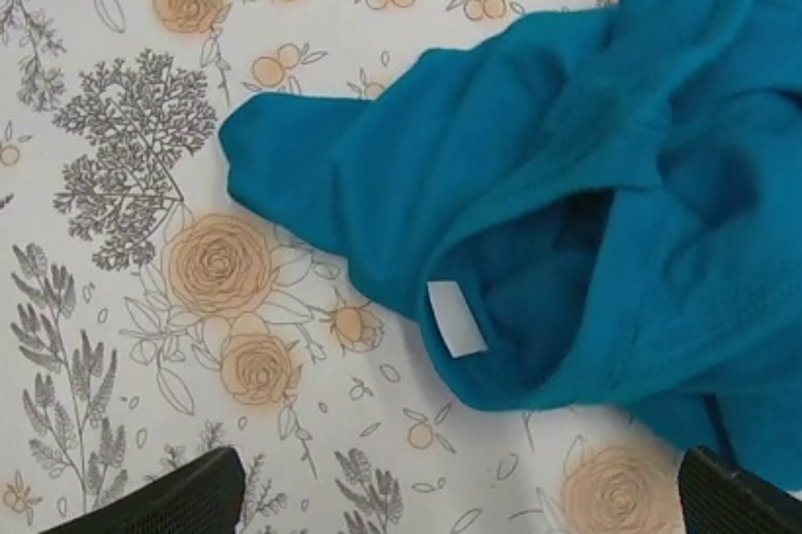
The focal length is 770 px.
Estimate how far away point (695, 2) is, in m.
0.235
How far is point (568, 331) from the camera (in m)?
0.227
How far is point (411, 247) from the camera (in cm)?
26.2
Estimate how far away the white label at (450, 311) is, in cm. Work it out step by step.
Actual size ~ 2.5 cm
Edges: (437, 281), (469, 353)
Apparent size = sqrt((469 - 437)**2 + (353 - 281)**2) = 79 px
Distance = focal length * actual size / apparent size = 770 * 2.5 / 79 = 24.4 cm
